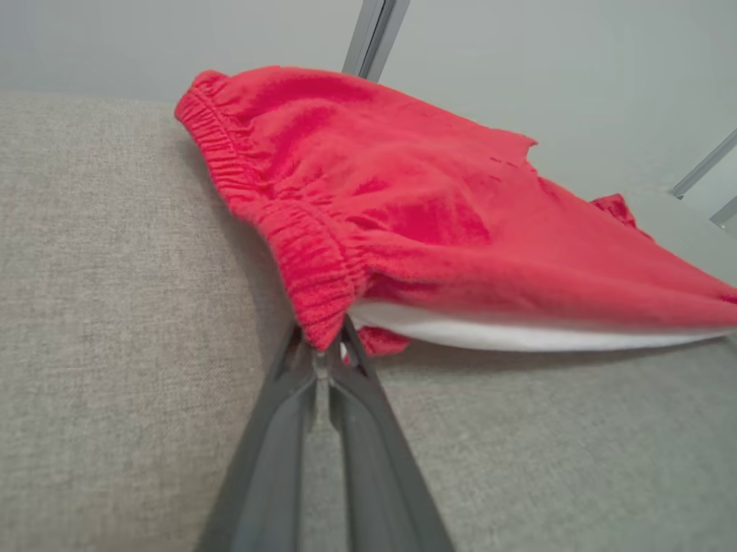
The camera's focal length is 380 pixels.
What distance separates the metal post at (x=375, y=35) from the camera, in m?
0.535

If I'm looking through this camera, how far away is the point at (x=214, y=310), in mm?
128

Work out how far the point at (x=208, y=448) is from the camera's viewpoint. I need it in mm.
97

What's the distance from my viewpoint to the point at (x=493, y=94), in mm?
681

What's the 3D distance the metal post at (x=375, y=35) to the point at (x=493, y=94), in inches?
9.9

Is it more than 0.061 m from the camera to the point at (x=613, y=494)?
yes

